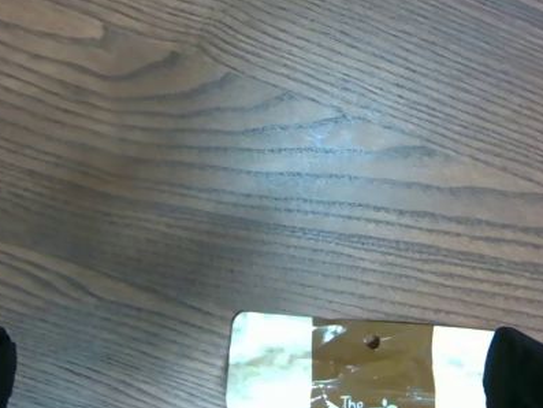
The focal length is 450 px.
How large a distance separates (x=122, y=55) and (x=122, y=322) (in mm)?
142

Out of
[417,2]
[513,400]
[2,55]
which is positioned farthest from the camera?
[417,2]

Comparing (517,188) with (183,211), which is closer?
(183,211)

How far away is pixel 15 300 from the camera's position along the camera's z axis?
227 millimetres

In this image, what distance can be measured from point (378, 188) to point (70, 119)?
0.17m

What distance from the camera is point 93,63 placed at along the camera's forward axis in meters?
0.22

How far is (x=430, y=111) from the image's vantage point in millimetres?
252

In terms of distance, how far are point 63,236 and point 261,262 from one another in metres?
0.11

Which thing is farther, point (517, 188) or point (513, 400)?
point (517, 188)

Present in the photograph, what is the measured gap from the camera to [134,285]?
0.24m

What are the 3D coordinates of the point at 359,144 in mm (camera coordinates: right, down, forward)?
(48, -33, 248)

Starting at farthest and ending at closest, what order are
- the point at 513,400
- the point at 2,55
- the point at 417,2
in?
the point at 417,2 > the point at 2,55 > the point at 513,400

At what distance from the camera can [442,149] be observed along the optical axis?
0.26m

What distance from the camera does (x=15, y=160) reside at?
0.22 metres

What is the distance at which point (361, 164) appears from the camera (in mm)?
249

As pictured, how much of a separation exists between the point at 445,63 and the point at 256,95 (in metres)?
0.11

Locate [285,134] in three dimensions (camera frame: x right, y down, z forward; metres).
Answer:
(0.007, -0.037, 0.241)

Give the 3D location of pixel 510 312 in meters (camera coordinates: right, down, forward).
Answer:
(0.140, 0.064, 0.270)

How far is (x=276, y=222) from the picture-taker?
245 mm

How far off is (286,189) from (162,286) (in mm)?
86

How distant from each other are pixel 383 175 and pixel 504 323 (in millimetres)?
115

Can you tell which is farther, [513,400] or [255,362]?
[255,362]

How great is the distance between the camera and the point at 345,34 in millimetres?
242
